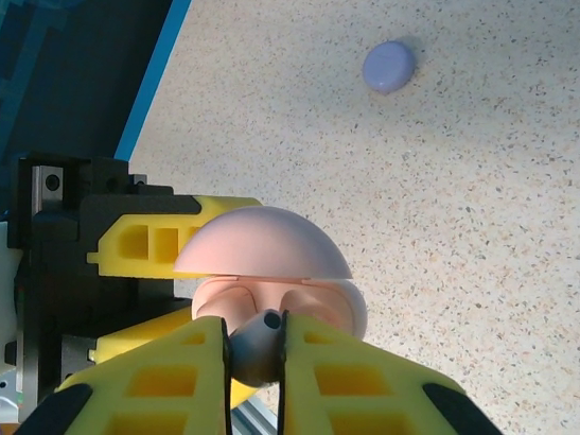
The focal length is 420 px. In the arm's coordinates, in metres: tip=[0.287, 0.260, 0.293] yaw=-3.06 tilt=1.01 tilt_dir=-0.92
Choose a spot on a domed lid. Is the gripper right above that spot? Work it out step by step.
Domed lid: pixel (285, 238)
Spot straight below the gripper: (514, 328)
Offset right in the image ~ 0.000 m
Offset up in the image ~ 0.025 m
Image right, in the arm's axes = (cos(yaw), sin(yaw)) = (cos(-3.06), sin(-3.06)) = (-0.997, -0.082)
Image up, in the arm's axes = (-sin(yaw), cos(yaw)) = (0.082, -0.997)
Move = offset right * image right + offset up * image up = 0.000 * (-0.997, -0.082) + 0.025 * (0.082, -0.997) = (0.002, -0.025) m
Goal = tip + move = (0.287, 0.260) + (0.002, -0.025) = (0.289, 0.235) m
Length of the move = sqrt(0.002**2 + (-0.025)**2) = 0.025 m
Lined up (within 0.02 m)? 0.025 >= 0.02, so no
